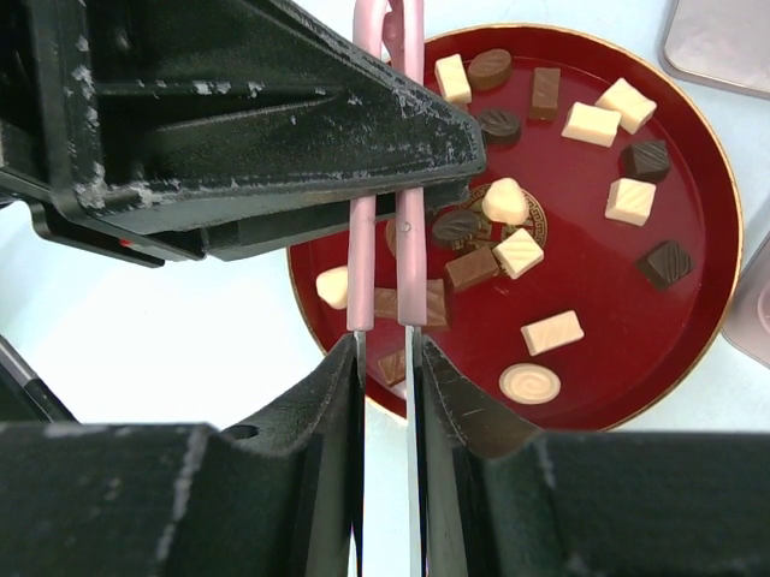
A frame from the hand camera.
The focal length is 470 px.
Query: Turn the image a quarter turn counterclockwise. Which of the white block near (x=592, y=125) or the white oval chocolate near (x=527, y=384) would then be further left?
Result: the white block
Query: To tow the red plate near (x=647, y=335) closer to the centre of the photo, which side of it should the rope be tied to, right or left?
Result: left
